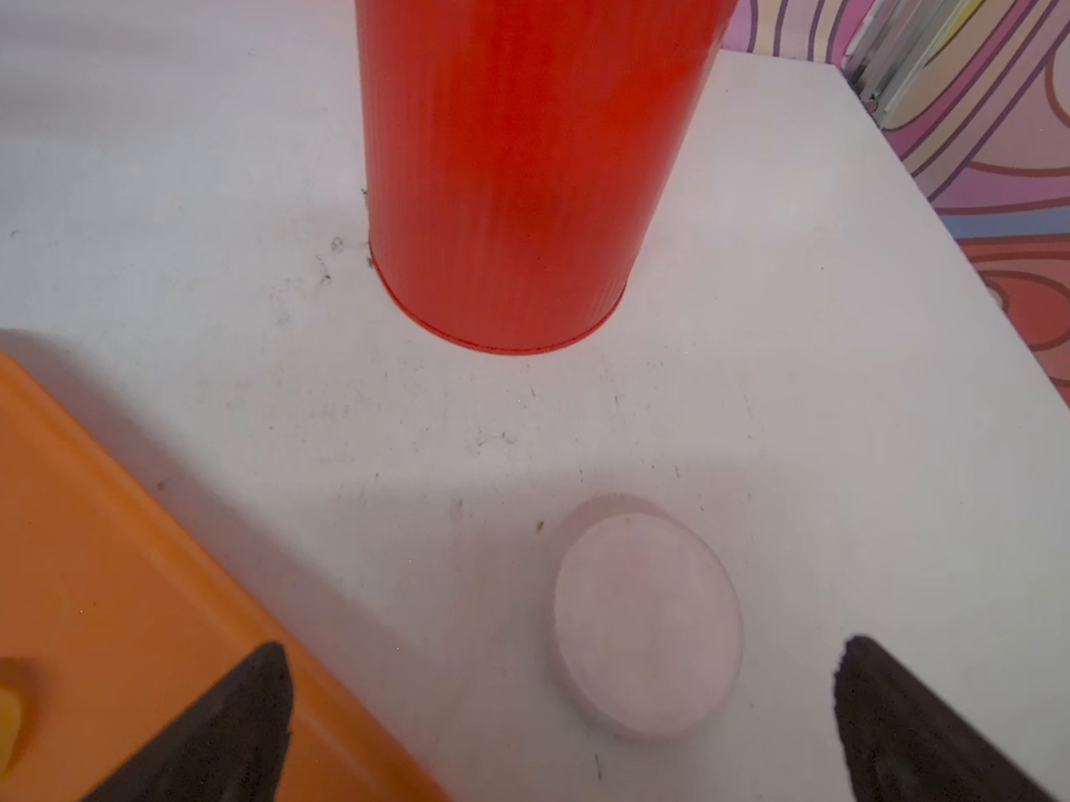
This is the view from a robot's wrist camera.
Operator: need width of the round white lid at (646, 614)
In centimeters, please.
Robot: around 5.5 centimeters
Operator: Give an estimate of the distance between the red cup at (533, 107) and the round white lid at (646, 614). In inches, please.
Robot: around 5.0 inches
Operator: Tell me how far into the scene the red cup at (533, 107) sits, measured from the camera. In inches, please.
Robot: around 5.2 inches
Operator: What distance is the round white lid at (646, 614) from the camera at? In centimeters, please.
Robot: around 15.6 centimeters
